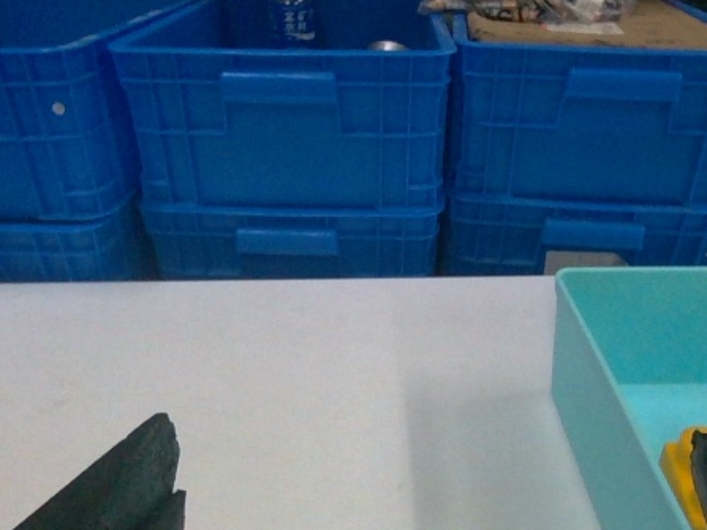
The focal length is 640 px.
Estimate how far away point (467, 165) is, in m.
0.67
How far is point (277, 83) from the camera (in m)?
0.57
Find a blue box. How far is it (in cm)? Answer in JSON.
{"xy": [244, 121], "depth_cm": 59.9}
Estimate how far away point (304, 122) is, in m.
0.60
